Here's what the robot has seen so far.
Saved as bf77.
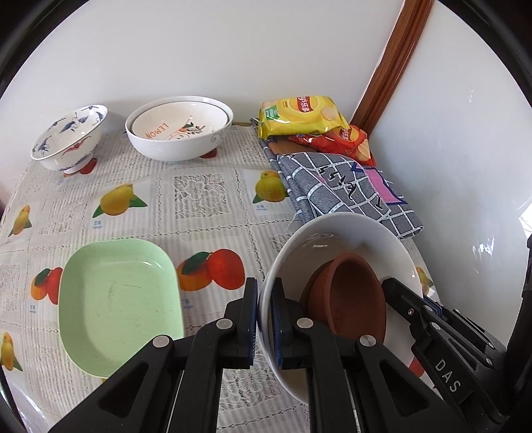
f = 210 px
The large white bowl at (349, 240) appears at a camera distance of 137 mm.
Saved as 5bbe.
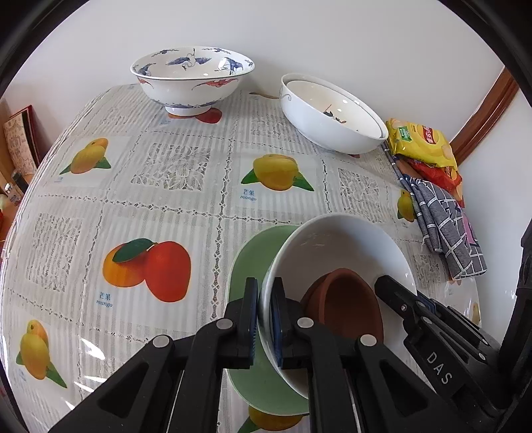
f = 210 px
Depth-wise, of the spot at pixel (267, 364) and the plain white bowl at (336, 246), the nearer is the spot at pixel (267, 364).
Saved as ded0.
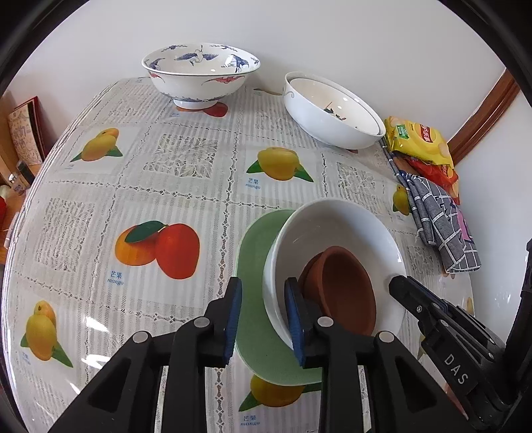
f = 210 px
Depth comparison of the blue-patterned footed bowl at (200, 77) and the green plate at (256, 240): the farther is the blue-patterned footed bowl.
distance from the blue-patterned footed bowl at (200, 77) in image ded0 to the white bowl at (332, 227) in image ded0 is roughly 221 mm
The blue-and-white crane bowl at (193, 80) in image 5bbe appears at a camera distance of 169 mm.
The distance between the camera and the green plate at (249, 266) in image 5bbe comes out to 133 mm.
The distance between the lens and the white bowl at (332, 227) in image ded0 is 154 mm.
